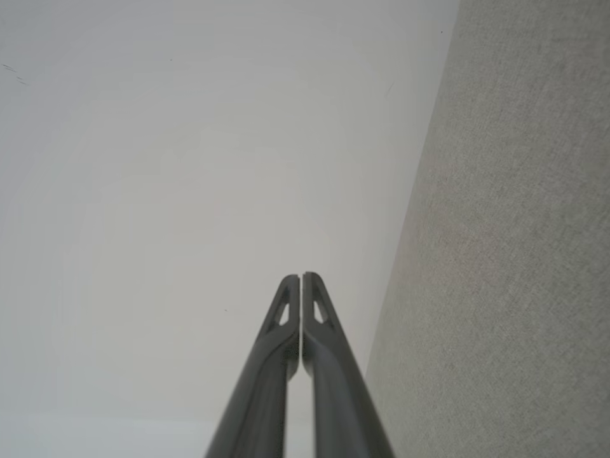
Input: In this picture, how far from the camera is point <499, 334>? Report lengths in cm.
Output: 21.5
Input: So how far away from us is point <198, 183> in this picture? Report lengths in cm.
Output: 49.5
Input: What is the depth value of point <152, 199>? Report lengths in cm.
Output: 49.9
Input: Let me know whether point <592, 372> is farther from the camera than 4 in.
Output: Yes.
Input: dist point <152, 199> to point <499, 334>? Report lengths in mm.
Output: 486
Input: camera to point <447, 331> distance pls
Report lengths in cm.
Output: 28.7
